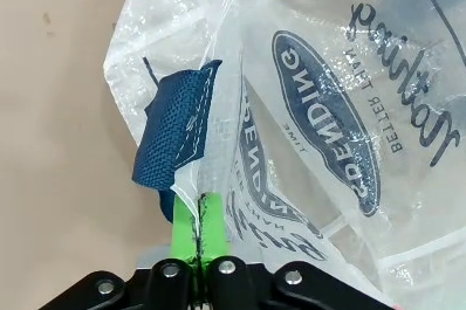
Prompt: Tell me the distance between the camera and the blue strap. Use a full sentence.
Response: The estimated depth of the blue strap from the camera is 13.7 centimeters.

Prompt: Before the grasp: does the round dark blue logo fit within a 1.9 centimeters grip aperture?
Response: No.

Prompt: How far from the camera would you say the round dark blue logo is? Use a full sentence.
Response: Seen from the camera, the round dark blue logo lies at a depth of 30.5 centimeters.

